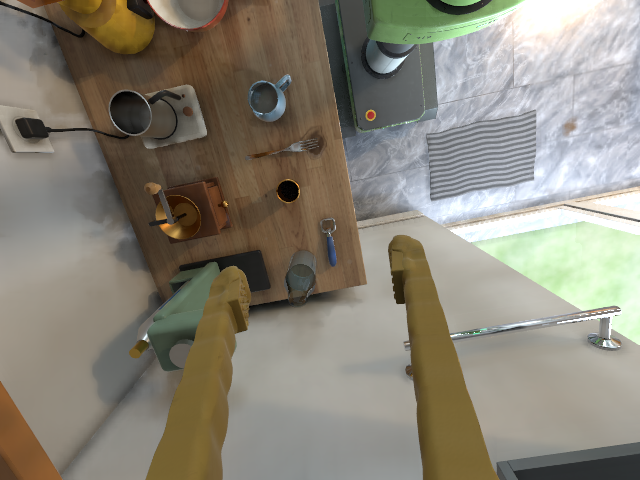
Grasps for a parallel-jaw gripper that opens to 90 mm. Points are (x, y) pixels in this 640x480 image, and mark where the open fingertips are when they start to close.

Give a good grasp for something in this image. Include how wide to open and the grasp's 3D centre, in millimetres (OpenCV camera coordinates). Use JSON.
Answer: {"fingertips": [[271, 81], [275, 121]], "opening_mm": 84, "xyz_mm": [-105, -312, 656]}

